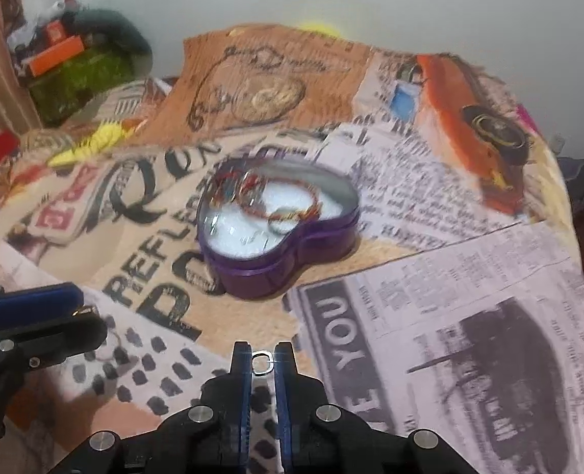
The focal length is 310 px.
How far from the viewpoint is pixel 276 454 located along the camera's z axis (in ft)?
0.360

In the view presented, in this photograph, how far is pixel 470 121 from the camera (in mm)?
498

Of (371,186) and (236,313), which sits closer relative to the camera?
(236,313)

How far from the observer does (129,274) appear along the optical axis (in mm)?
176

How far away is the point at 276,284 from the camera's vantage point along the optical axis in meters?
0.175

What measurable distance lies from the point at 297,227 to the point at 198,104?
1.518 ft

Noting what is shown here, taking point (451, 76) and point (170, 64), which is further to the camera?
point (170, 64)

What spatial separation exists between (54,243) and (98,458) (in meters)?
0.236

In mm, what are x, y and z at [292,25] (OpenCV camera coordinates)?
(30, -945, 1178)

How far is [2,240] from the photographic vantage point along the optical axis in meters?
0.213

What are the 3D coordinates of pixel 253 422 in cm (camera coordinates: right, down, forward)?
(-1.5, 8.1, 12.1)

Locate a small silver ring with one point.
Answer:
(261, 362)

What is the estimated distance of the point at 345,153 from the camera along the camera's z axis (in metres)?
0.271

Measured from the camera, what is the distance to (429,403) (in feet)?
0.413

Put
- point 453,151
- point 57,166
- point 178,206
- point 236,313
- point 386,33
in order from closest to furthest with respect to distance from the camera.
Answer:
1. point 236,313
2. point 178,206
3. point 57,166
4. point 453,151
5. point 386,33

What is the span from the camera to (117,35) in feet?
3.855

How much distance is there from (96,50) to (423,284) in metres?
1.718
